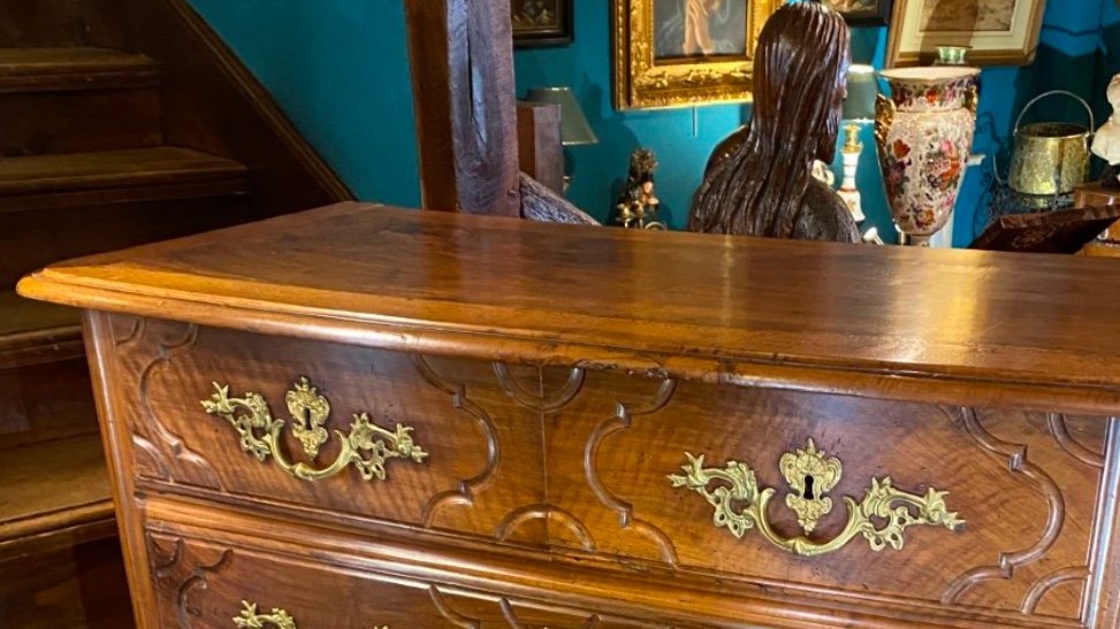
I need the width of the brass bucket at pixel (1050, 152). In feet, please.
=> about 0.6 feet
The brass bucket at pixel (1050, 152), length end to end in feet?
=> about 0.9 feet
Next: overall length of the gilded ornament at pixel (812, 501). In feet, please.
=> about 0.9 feet
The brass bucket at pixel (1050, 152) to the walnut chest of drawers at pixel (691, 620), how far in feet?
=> about 10.5 feet
